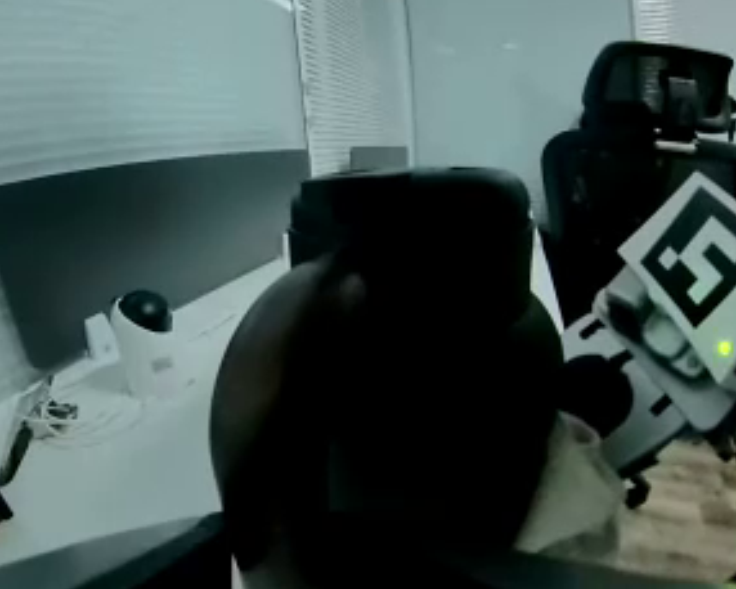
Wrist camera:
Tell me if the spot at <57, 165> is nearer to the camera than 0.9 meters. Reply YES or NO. YES.
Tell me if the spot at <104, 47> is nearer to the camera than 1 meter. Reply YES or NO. YES.
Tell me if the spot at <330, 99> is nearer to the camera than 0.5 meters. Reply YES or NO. NO.
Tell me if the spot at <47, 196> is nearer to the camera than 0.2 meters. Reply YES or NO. NO.
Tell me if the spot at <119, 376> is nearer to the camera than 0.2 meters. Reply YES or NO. NO.
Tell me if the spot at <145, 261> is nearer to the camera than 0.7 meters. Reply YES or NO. YES.
